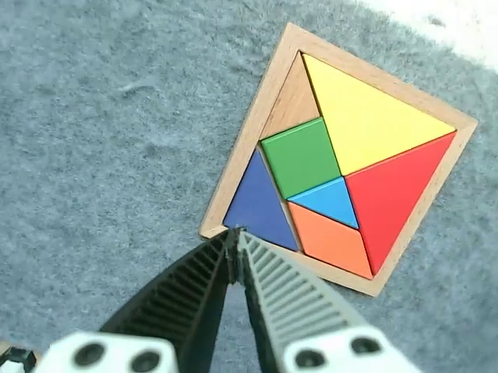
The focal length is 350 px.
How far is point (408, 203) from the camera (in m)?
0.21
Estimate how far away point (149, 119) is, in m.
0.19
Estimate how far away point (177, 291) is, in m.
0.10
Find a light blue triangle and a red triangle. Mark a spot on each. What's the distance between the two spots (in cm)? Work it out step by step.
Light blue triangle: at (329, 200), depth ≈ 20.1 cm
Red triangle: at (386, 189), depth ≈ 20.3 cm
Gap across the image ≈ 3.3 cm
Depth gap = 20.3 − 20.1 = 0.2 cm
Distance = √(gap across the image² + depth gap²) = √(3.3² + 0.2²) = 3.3 cm
